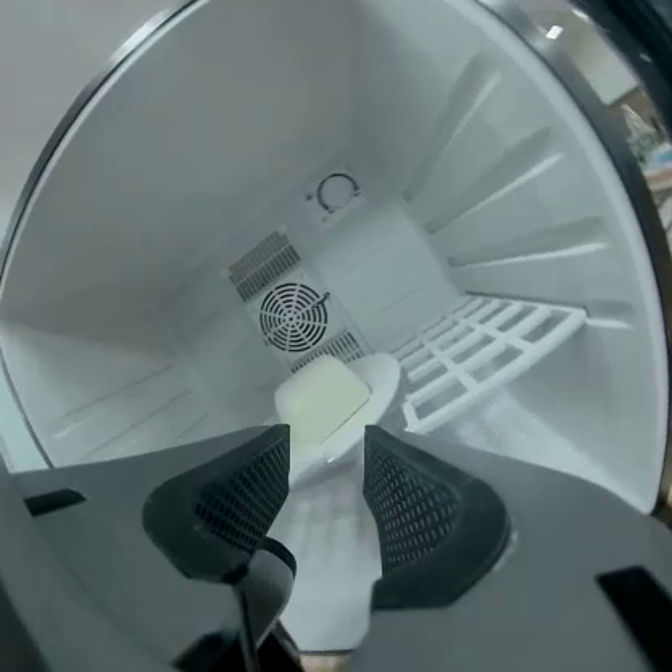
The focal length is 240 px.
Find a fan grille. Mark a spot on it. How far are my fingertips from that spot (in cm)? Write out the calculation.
Where the fingertips would meet: at (308, 423), depth ≈ 10.7 cm
Fan grille: at (294, 310), depth ≈ 27.6 cm
Ahead = object depth - fingertip depth = 27.6 - 10.7 = 16.9 cm
Right of the fingertips ≈ -2.7 cm
Down from the fingertips ≈ -5.1 cm
Straight-line distance = sqrt(ahead^2 + right^2 + down^2) = sqrt(16.9^2 + (-2.7)^2 + (-5.1)^2) = 17.9 cm
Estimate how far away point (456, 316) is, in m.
0.204
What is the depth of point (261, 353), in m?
0.296
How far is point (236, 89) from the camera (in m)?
0.122
